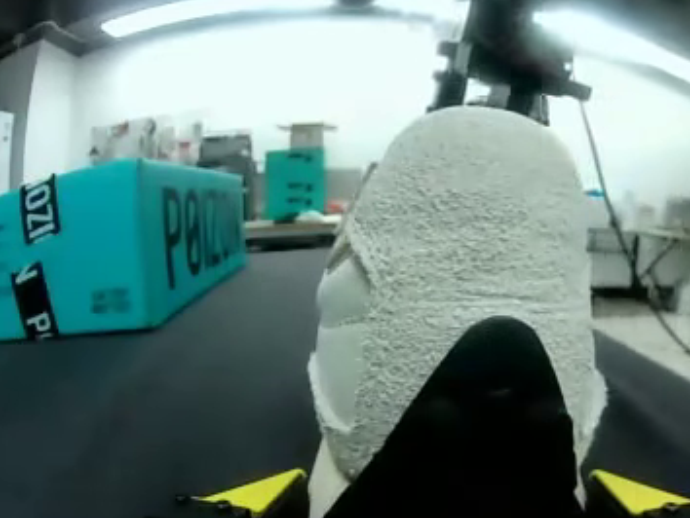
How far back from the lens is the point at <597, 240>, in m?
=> 3.17
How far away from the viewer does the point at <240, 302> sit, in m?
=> 0.46
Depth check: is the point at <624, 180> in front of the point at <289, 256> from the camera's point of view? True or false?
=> false
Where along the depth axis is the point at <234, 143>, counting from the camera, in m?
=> 2.71
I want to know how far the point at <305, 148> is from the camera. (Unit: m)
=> 2.81
